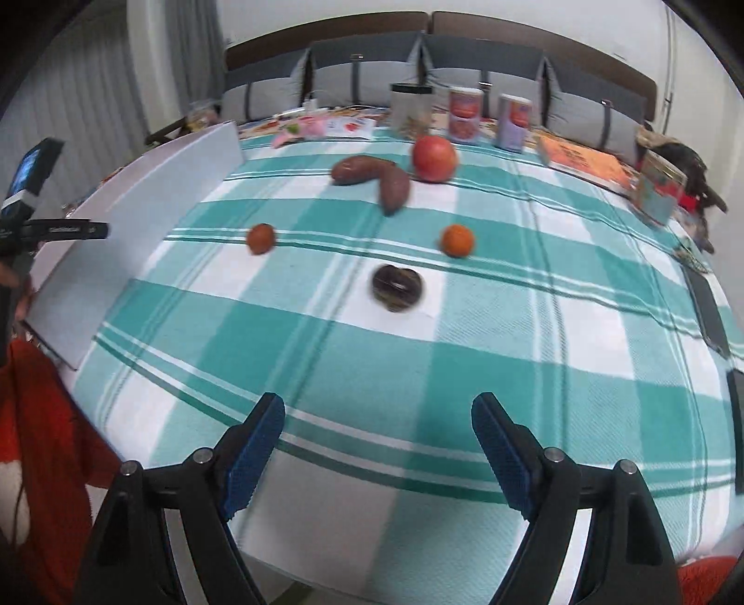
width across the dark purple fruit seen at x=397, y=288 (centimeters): 3.8
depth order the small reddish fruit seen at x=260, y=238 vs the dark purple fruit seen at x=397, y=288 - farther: small reddish fruit
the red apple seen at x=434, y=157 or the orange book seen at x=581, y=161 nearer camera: red apple
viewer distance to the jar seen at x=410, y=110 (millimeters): 442
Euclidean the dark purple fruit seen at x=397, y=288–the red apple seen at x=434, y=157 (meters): 0.225
